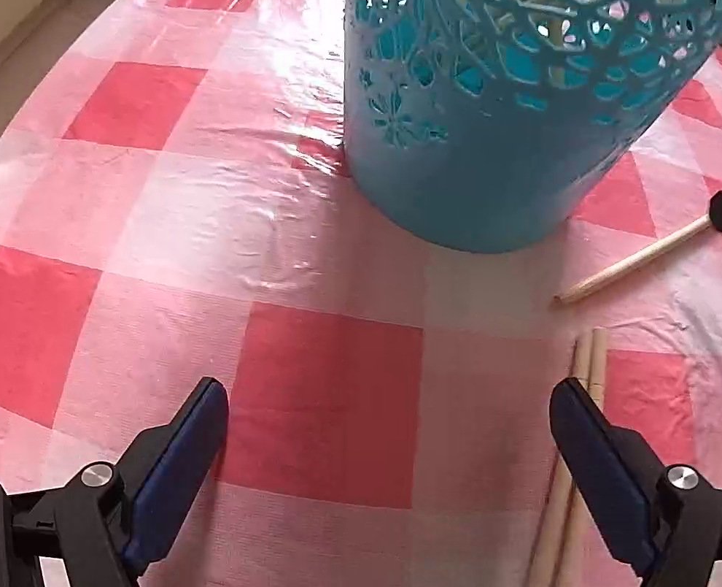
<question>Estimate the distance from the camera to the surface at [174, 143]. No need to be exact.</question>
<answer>163mm</answer>
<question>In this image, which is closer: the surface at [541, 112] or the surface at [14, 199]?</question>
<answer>the surface at [541, 112]</answer>
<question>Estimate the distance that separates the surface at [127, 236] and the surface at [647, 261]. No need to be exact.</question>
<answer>205mm</answer>
